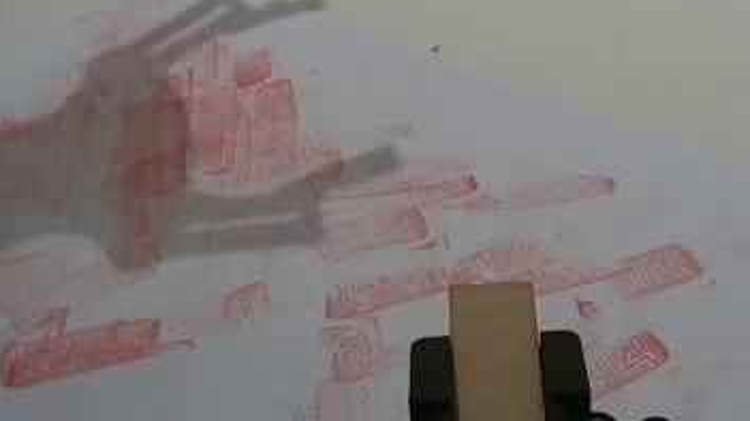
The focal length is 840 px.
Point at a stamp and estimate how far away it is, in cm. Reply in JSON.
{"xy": [494, 407], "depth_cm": 16.0}
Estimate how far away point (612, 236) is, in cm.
22.4
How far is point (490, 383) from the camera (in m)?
0.163
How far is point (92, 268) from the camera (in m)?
0.235
